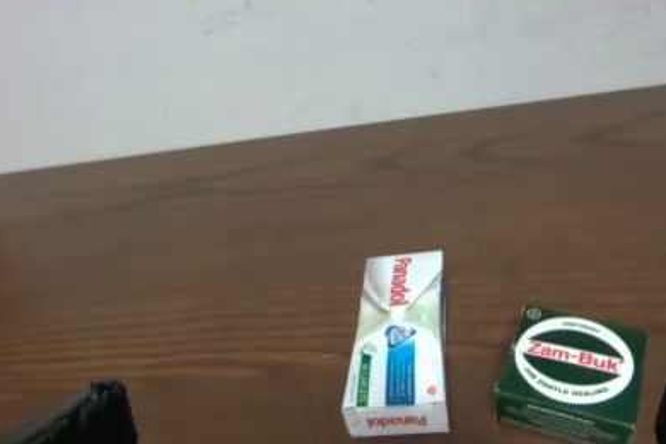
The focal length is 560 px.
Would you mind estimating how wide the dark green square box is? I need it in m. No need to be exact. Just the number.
0.06
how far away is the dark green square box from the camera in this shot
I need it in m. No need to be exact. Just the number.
0.26
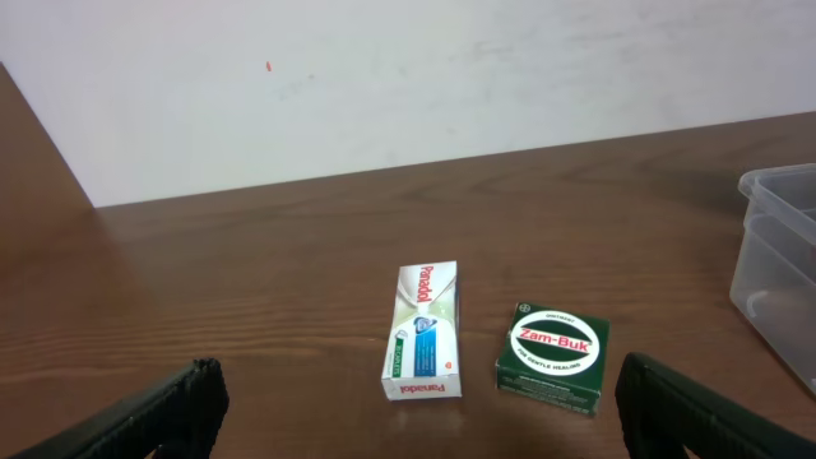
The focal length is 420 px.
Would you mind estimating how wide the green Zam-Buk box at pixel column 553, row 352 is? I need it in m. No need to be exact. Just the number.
0.06
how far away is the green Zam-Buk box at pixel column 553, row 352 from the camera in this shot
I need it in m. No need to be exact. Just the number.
0.26
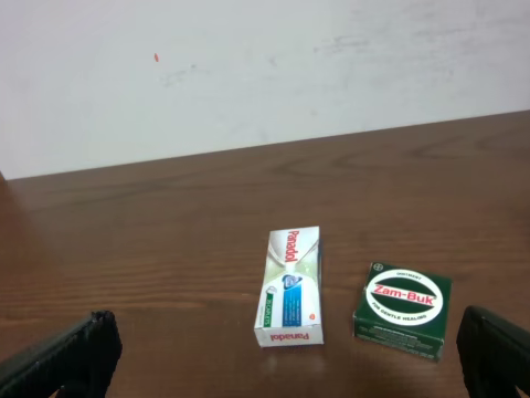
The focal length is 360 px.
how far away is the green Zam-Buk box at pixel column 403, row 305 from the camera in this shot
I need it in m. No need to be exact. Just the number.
0.26
